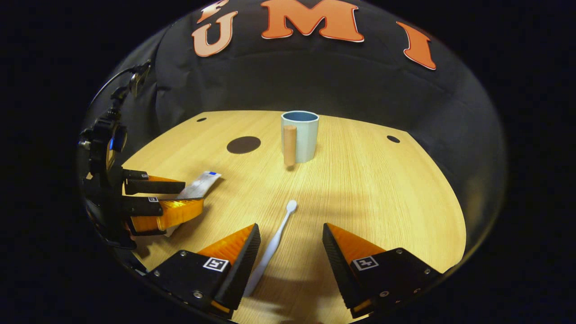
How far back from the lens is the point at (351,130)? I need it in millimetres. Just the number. 464
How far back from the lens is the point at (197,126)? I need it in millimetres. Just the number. 532
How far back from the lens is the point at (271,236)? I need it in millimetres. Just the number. 173
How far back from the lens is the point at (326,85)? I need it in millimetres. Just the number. 470
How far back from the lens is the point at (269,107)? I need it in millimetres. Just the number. 626
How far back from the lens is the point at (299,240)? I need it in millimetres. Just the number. 168
